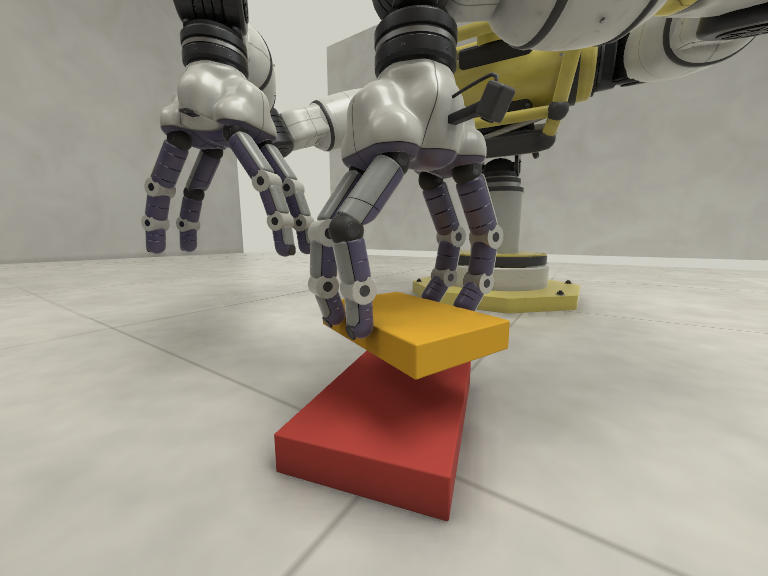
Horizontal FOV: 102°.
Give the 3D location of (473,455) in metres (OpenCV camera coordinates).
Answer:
(0.090, 0.169, 0.314)

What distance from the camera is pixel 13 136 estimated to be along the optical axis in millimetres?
2465

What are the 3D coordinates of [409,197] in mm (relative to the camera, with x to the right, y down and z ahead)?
(396, -1405, 4831)

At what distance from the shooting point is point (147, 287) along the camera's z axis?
1.35 metres

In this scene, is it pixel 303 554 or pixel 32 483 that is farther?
pixel 32 483

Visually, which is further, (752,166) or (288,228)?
(752,166)

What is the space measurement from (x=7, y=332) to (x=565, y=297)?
4.657 ft

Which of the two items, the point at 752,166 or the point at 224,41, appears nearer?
the point at 224,41

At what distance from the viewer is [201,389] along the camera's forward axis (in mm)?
449

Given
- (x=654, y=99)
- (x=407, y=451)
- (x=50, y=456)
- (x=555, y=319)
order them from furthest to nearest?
(x=654, y=99) → (x=555, y=319) → (x=50, y=456) → (x=407, y=451)

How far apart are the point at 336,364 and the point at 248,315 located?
449 millimetres

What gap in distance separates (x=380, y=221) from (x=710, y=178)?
3890 mm

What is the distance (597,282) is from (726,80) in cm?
319.9

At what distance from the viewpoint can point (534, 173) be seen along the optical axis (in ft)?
12.65

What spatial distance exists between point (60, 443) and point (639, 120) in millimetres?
4628

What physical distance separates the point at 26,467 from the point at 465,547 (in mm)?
407

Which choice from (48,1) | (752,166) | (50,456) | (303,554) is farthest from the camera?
(752,166)

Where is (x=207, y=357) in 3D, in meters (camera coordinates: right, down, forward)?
(-0.322, 0.127, 0.568)

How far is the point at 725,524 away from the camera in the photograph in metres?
0.24

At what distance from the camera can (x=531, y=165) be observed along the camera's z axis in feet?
12.67

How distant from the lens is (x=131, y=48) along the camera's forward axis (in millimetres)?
3024

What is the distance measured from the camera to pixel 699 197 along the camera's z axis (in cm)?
309.7

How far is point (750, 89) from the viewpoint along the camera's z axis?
282.5cm
